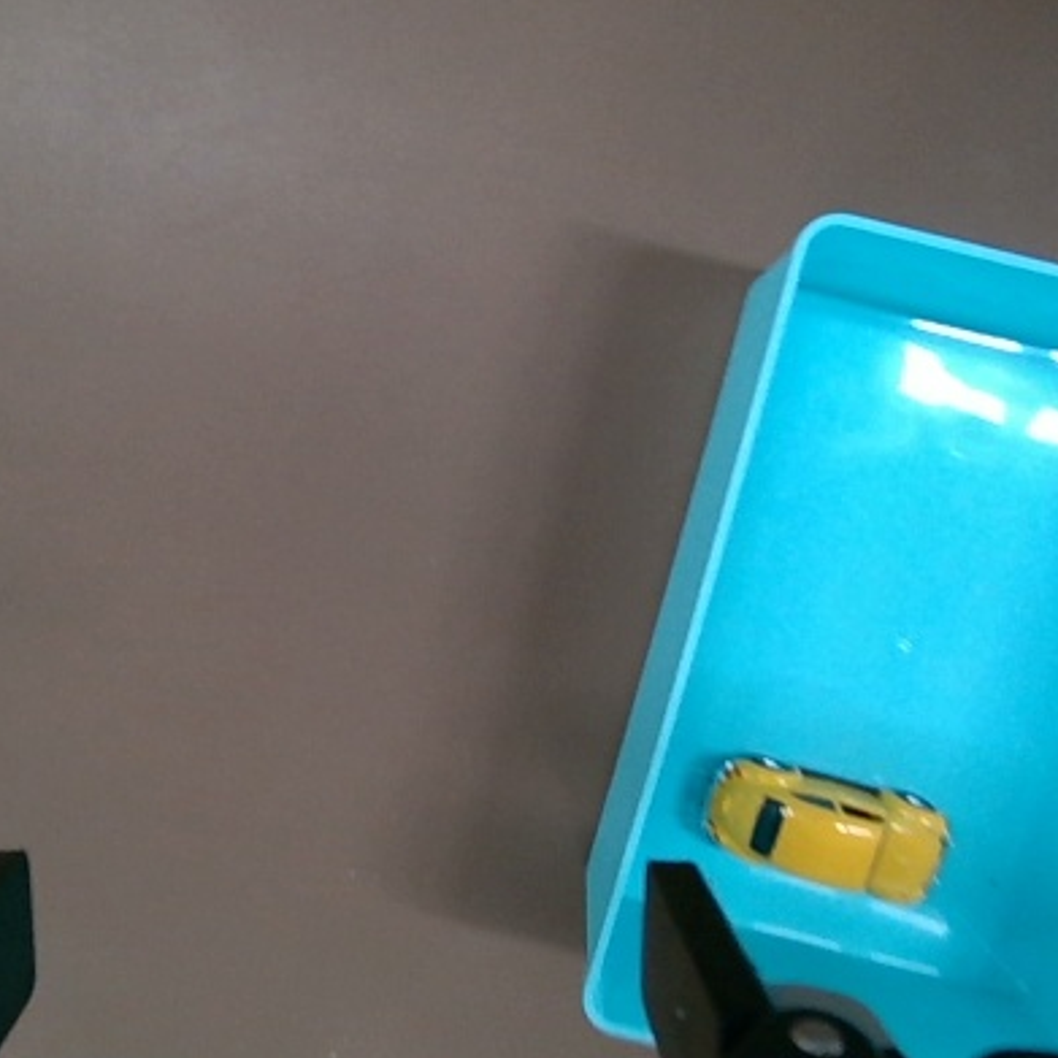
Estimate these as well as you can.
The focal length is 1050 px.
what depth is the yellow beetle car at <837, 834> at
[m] around 0.456 m
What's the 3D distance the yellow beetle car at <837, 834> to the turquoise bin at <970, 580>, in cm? around 12.9 cm
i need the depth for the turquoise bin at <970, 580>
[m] around 0.471 m
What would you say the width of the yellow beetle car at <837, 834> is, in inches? around 1.8 in
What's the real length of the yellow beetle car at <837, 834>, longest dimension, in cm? around 10.6 cm
